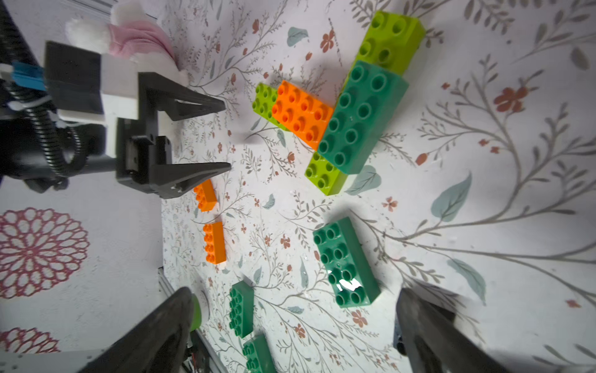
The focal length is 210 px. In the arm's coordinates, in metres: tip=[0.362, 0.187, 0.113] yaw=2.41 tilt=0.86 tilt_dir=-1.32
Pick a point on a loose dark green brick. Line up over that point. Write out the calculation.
Loose dark green brick: pixel (346, 261)
Going straight down, the gripper lands at: (384, 247)
Offset right in the image ≈ -0.024 m
Offset up in the image ≈ -0.012 m
Image right, in the arm's axes = (cos(yaw), sin(yaw)) = (cos(2.41), sin(2.41)) = (-0.744, 0.668)
Image up, in the arm's axes = (-sin(yaw), cos(yaw)) = (-0.668, -0.744)
Move = offset right · image right + offset up · image up = -0.024 · (-0.744, 0.668) + (-0.012) · (-0.668, -0.744) = (0.026, -0.007) m
Target = tip + move = (0.362, 0.187) + (0.026, -0.007) = (0.388, 0.180) m
Length of the move = √(0.026² + (-0.007)²) = 0.027 m
Lined up before the move (within 0.02 m)? 0.027 ≥ 0.02, so no
